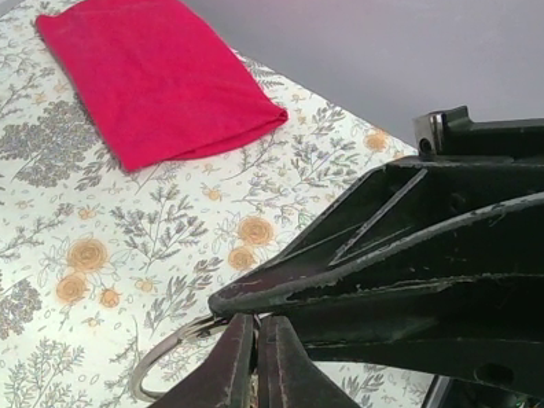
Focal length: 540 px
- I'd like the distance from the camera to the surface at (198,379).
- 93mm
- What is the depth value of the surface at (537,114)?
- 666mm
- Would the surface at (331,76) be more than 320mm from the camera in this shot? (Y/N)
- Y
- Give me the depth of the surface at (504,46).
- 638mm
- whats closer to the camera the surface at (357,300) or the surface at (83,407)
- the surface at (357,300)
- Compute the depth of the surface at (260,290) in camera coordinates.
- 153mm
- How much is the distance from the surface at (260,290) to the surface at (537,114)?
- 624mm
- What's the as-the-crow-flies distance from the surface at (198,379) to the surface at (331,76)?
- 729mm
